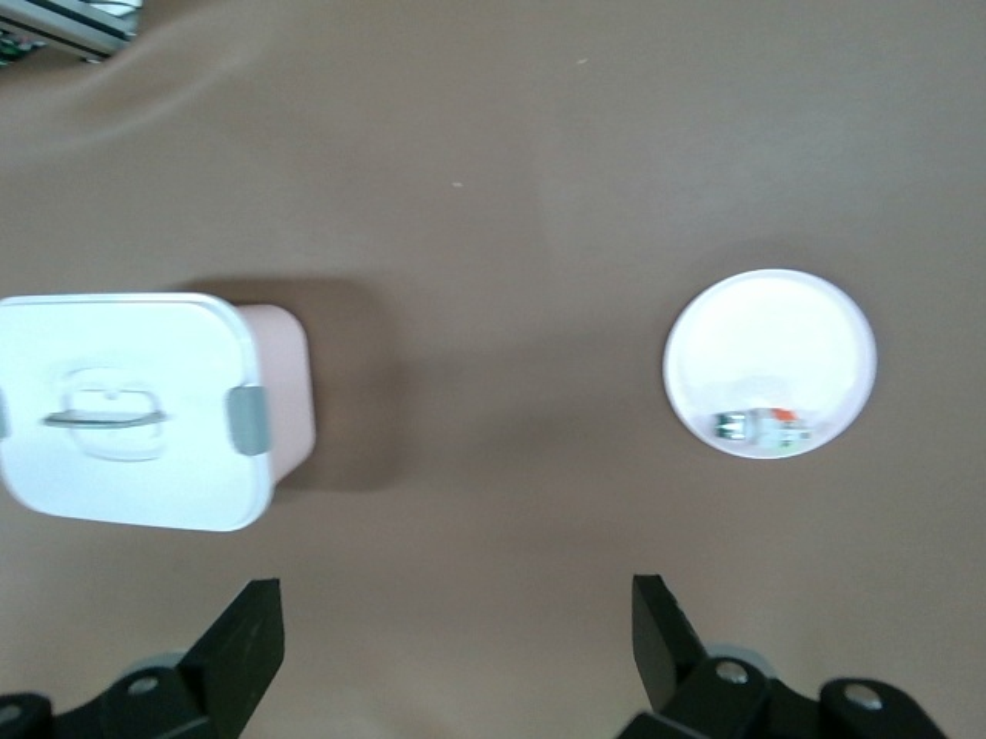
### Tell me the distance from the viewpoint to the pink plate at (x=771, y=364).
Estimated at 57.5 centimeters.

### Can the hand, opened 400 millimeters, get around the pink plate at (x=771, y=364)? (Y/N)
Y.

